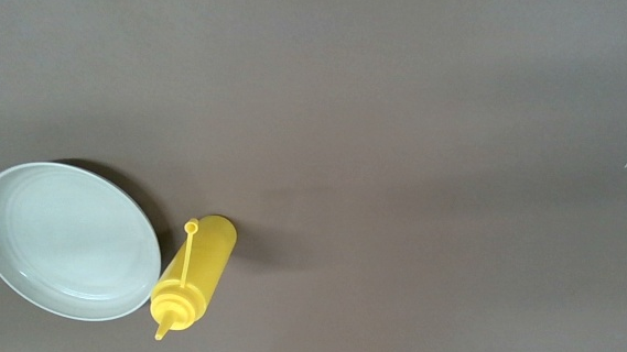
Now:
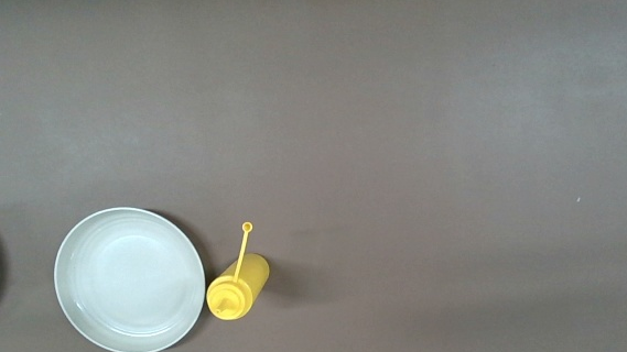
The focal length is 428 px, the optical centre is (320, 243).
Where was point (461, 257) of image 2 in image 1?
[468, 225]
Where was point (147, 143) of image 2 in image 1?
[60, 70]
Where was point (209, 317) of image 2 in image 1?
hidden
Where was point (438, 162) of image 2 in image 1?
[455, 106]
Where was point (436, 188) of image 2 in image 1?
[449, 141]
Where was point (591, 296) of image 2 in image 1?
[614, 270]
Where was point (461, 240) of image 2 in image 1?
[471, 205]
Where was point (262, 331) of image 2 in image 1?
[232, 296]
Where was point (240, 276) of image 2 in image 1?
[189, 279]
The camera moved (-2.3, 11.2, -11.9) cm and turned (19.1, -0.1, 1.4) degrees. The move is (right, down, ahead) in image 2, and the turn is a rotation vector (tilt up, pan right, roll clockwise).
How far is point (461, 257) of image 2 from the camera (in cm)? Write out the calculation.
Same point in image 1: (468, 225)
Lens distortion: small
With the camera's turn undone = (468, 225) rotated by (-19.1, 0.1, -1.4) degrees = (476, 367)
Shift in y = 367 − 257 = 110 px
Pixels from centre = 367 − 243 = 124 px
Depth = (focal length × move down − pixels from centre × move ahead) ÷ shift = (428 × 11.2 − 124 × (-11.9)) ÷ 110 = (4793.6 − (-1475.6)) ÷ 110 = 6269.2 ÷ 110 = 57.0 cm
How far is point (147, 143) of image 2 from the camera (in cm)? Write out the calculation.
Same point in image 1: (60, 70)
Lens distortion: small
With the camera's turn undone = (60, 70) rotated by (-19.1, 0.1, -1.4) degrees = (77, 227)
Shift in y = 227 − 143 = 84 px
Pixels from centre = 227 − 243 = -16 px
Depth = (focal length × move down − pixels from centre × move ahead) ÷ shift = (428 × 11.2 − (-16) × (-11.9)) ÷ 84 = (4793.6 − 190.4) ÷ 84 = 4603.2 ÷ 84 = 54.8 cm
